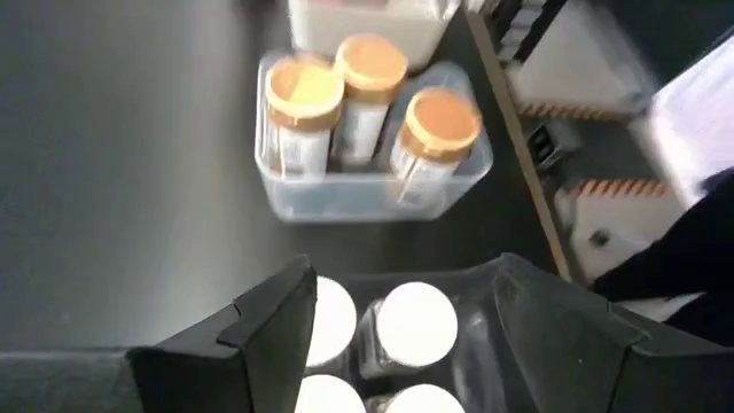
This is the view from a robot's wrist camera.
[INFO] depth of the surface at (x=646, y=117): 1.91 metres
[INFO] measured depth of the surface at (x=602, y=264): 1.40 metres
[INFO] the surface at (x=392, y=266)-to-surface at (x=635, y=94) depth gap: 1.68 metres
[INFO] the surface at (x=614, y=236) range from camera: 1.48 metres
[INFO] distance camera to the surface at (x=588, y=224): 1.49 metres
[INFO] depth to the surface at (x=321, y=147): 0.30 metres
